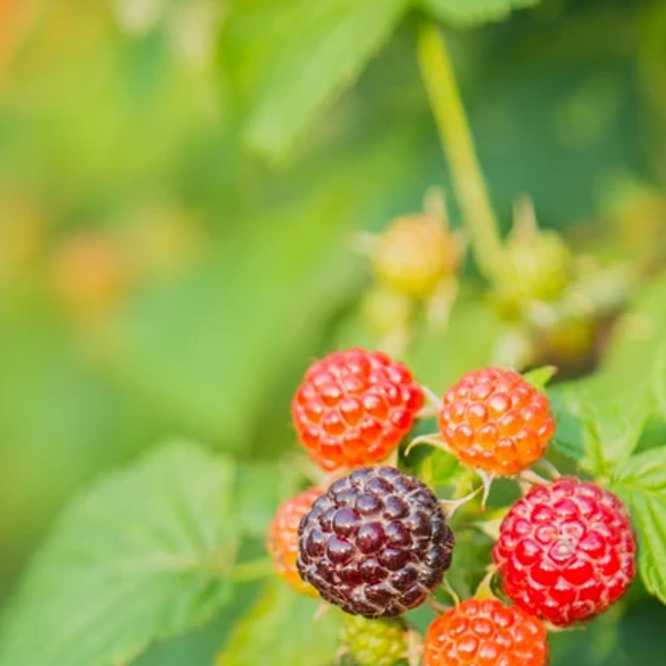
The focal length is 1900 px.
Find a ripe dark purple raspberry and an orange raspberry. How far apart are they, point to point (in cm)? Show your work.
Ripe dark purple raspberry: at (376, 542), depth ≈ 16.0 cm
Orange raspberry: at (355, 408), depth ≈ 17.0 cm
Offset in the image plane ≈ 1.2 cm
Depth offset = 17.0 − 16.0 = 1.0 cm
Distance = √(offset in the image plane² + depth offset²) = √(1.2² + 1.0²) = 1.6 cm
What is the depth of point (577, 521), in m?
0.160
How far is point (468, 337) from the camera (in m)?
0.230
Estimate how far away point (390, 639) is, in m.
0.174
